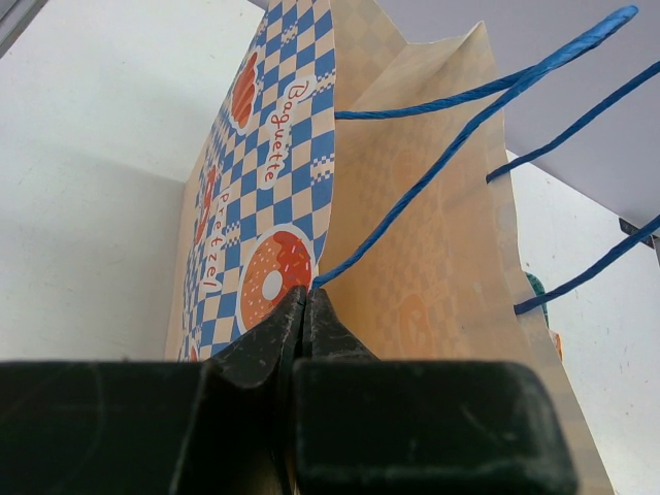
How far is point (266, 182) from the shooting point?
198 mm

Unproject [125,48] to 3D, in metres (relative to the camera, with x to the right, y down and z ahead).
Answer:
(-0.223, -0.229, 0.453)

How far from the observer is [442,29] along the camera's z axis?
55.5 cm

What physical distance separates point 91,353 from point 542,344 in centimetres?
33.6

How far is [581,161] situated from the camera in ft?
2.358

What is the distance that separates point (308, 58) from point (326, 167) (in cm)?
6.5

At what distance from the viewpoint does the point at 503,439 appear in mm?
29

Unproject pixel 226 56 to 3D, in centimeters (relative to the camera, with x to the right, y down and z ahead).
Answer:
(-12.2, -24.9, 51.3)

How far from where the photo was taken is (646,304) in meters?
0.742

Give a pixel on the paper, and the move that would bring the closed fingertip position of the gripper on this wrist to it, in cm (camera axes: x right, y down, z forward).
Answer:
(276, 270), offset (-1.4, -0.8, 2.6)

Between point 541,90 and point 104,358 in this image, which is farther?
point 541,90

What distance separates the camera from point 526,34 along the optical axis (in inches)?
21.24

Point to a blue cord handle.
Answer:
(448, 155)

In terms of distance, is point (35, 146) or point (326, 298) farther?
point (35, 146)

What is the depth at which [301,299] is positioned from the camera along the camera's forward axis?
129mm

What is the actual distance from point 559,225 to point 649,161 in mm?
184

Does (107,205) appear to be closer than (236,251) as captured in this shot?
No

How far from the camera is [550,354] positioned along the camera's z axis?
19.0 cm

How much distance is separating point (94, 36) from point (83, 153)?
0.151 m
